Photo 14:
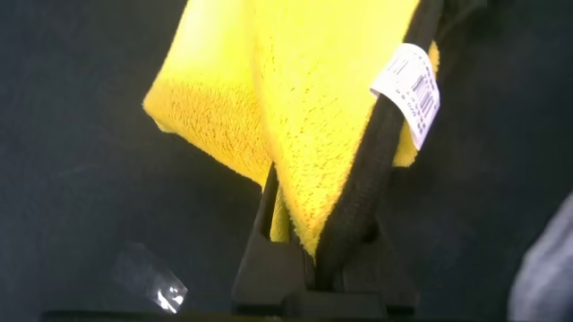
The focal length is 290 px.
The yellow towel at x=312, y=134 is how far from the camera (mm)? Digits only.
92

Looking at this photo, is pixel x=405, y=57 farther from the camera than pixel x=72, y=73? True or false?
false

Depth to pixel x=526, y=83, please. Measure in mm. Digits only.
153

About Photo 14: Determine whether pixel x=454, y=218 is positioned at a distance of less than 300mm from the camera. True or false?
true

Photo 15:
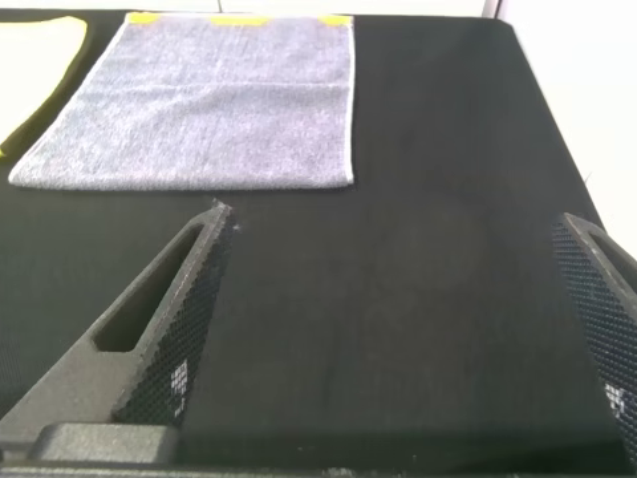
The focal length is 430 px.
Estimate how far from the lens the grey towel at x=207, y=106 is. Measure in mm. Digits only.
490

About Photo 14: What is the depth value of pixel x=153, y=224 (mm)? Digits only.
209

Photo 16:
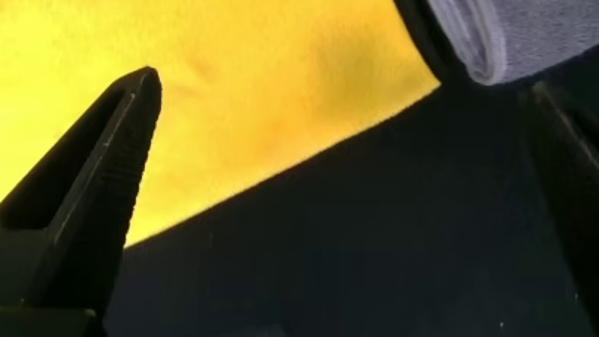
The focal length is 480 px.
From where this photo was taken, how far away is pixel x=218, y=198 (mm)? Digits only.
253

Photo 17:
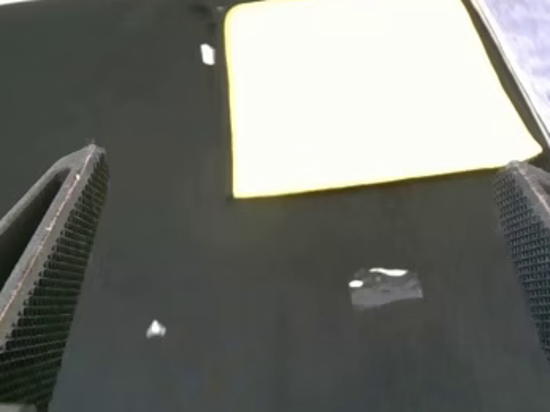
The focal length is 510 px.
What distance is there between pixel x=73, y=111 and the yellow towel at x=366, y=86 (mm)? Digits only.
318

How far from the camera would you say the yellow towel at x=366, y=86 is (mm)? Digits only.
556

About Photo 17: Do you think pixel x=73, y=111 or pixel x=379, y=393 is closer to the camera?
pixel x=379, y=393

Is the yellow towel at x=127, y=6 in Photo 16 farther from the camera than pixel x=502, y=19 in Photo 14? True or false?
true

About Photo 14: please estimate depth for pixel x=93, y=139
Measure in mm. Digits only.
225

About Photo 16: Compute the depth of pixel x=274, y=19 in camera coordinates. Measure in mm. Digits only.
216

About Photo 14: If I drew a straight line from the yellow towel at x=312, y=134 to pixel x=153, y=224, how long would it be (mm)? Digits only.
165

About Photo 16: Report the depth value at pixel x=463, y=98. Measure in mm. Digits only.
225

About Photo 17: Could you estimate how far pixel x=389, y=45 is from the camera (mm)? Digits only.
589

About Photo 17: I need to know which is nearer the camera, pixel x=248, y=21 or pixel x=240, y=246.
pixel x=240, y=246

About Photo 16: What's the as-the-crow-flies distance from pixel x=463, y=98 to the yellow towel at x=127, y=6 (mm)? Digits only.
164

